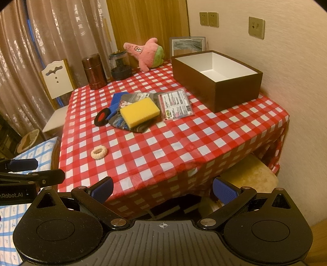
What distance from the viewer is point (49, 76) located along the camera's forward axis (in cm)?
117.9

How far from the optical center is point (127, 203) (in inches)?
15.24

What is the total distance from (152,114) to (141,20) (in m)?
0.687

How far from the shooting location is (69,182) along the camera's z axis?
365 millimetres

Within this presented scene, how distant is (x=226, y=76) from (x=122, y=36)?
0.639 metres

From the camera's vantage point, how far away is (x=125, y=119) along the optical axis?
460 mm

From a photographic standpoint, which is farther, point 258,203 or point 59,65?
point 59,65

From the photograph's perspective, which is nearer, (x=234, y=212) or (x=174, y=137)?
(x=234, y=212)

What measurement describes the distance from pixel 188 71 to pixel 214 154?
0.346 meters

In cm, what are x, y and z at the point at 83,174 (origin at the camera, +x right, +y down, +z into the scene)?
(-22.4, 9.2, 38.3)

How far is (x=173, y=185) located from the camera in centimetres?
40.4

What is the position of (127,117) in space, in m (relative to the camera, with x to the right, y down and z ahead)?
(-0.109, -0.075, 0.451)

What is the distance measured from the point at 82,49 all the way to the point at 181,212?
6.016 feet

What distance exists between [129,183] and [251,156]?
51.2 centimetres

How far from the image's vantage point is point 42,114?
149.4cm

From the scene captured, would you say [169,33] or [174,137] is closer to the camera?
[174,137]

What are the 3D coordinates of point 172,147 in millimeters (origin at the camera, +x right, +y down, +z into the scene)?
(27, 16, 414)

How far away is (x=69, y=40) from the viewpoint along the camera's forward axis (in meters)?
1.129

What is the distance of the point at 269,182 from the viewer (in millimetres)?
481

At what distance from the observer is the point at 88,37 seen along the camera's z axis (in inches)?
47.44

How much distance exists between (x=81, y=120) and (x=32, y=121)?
165.7 centimetres

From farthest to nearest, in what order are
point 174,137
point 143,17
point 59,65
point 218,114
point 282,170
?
point 59,65 > point 143,17 > point 282,170 > point 218,114 > point 174,137

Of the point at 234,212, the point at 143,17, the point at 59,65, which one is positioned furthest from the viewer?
the point at 59,65
